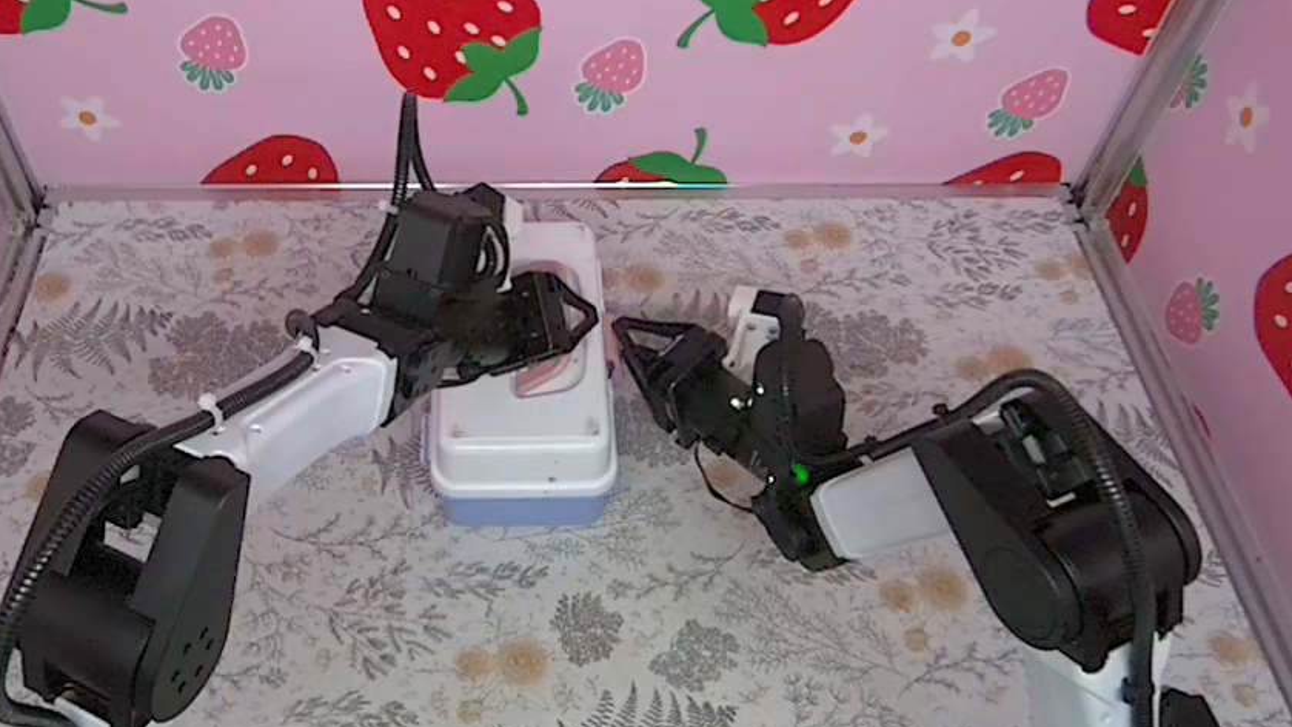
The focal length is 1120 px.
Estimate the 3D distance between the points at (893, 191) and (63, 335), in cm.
90.0
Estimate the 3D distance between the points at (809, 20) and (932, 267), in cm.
29.2
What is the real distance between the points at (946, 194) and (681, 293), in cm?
35.1
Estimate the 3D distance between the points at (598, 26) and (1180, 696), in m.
0.767
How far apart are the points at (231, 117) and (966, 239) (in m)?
0.797
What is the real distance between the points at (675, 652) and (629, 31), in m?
0.599
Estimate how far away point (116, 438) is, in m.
0.542
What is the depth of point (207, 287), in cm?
116.1
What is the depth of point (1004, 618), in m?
0.601
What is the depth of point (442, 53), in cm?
115.1
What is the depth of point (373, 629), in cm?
92.5
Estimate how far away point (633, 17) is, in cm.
111.3
